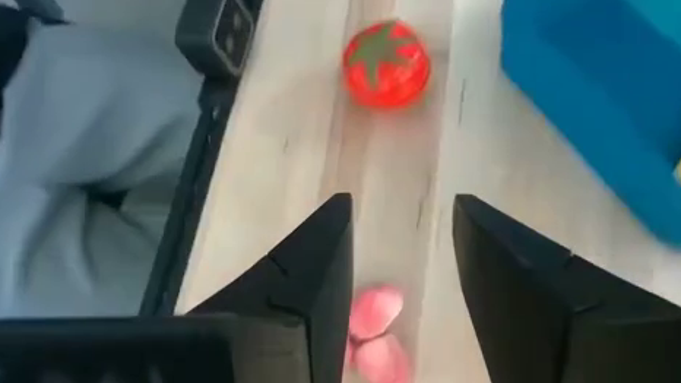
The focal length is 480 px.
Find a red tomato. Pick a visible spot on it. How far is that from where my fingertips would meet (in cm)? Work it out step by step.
Where the fingertips would meet: at (414, 215), depth ≈ 10.9 cm
Red tomato: at (387, 63), depth ≈ 27.6 cm
Ahead = object depth - fingertip depth = 27.6 - 10.9 = 16.7 cm
Right of the fingertips ≈ 0.1 cm
Down from the fingertips ≈ -5.9 cm
Straight-line distance = √(ahead² + right² + down²) = √(16.7² + 0.1² + (-5.9)²) = 17.7 cm
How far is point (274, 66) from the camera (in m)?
0.332
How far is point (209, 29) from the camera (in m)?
0.282
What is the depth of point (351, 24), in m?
0.342
